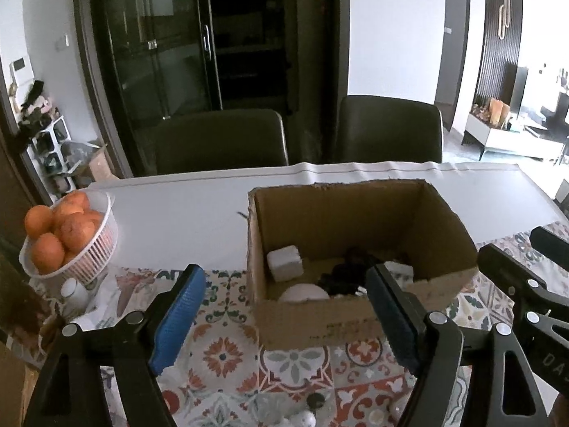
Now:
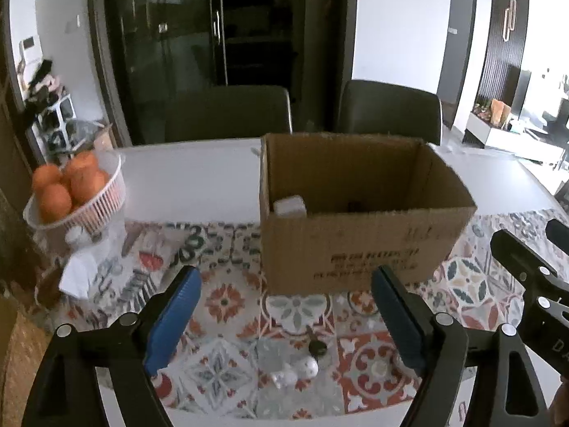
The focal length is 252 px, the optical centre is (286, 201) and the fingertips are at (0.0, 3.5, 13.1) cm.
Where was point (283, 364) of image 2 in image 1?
[281, 418]
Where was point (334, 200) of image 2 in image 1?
[331, 247]
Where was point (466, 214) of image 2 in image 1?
[471, 274]
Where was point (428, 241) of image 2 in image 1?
[430, 300]
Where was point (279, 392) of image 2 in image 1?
out of view
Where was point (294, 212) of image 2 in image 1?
[289, 265]
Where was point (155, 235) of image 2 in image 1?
[148, 292]
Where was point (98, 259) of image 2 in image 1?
[95, 321]
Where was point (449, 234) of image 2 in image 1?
[453, 290]
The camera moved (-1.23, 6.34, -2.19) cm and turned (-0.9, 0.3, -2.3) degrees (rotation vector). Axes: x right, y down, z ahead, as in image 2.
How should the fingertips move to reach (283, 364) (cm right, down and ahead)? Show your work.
In image 1: (281, 418)
Lens distortion: too large to triangulate
Estimated depth ≈ 23.9 cm
Right of the camera ≈ -0.3 cm
Down from the camera ≈ 18.1 cm
Offset = (right, down, depth) - fingertips = (-0.3, 18.1, 23.9) - (0.0, 3.5, 13.1) = (-0.3, 14.6, 10.8) cm
Between the fingers? no
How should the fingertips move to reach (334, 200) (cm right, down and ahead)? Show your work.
In image 1: (331, 247)
Lens distortion: small
Corrected for the turn = (331, 247) rotated by (0.9, -0.3, 2.3) degrees = (328, 245)
Shift in y = 245 - 200 = 45 px
Pixels from centre = 245 - 201 = 44 px
Depth = (focal length × move down - pixels from centre × move ahead) / shift = (252 × 6.34 - 44 × (-2.19)) / 45 = (1597.68 - (-96.36)) / 45 = 1694.04 / 45 = 37.6 cm
Right of the camera = (x - centre x) × depth / focal length = (334 - 286) × 37.6 / 252 = 7.2 cm
Down from the camera = (y - centre y) × depth / focal length = (200 - 201) × 37.6 / 252 = -0.1 cm
Offset = (right, down, depth) - fingertips = (7.2, -0.1, 37.6) - (0.0, 3.5, 13.1) = (7.2, -3.6, 24.5) cm
Between the fingers? no
